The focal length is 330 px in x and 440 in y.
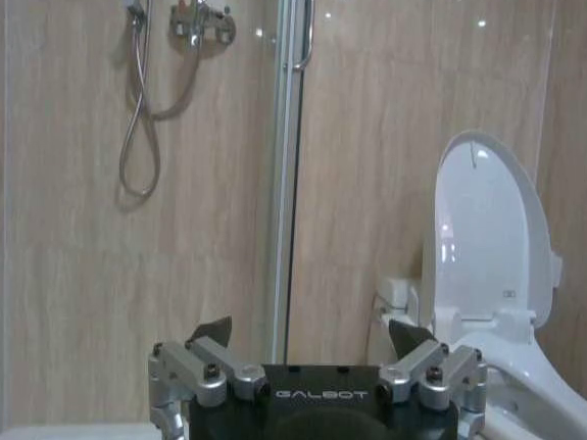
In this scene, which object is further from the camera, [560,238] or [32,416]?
[560,238]

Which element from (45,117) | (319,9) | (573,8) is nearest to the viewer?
(45,117)

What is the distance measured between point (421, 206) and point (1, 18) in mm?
1405

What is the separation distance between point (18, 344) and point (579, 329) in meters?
1.838

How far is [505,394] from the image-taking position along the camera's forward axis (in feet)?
3.140

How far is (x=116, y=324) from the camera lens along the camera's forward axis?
107.3cm

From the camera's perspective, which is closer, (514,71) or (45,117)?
(45,117)

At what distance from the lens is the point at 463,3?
1265mm

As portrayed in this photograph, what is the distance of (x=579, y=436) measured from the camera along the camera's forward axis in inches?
30.32

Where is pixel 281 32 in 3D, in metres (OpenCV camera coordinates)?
(-0.027, -0.331, 0.781)

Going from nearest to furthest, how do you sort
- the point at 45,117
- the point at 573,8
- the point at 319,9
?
the point at 45,117 < the point at 319,9 < the point at 573,8

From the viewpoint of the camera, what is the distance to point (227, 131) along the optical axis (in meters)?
1.115

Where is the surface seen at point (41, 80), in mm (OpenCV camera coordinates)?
(-754, -315, 1002)

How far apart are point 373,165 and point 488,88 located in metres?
0.538

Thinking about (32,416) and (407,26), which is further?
(407,26)

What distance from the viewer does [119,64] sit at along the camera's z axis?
104.2cm

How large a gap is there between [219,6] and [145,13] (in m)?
0.232

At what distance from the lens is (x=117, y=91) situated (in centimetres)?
104.4

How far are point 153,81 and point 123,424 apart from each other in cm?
84.1

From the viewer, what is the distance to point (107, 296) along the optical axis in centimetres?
106.5

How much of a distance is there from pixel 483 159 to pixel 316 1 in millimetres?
681

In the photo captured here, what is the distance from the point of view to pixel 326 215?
3.920 feet

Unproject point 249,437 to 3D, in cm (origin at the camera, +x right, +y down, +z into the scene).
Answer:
(-1.8, 6.9, 14.2)
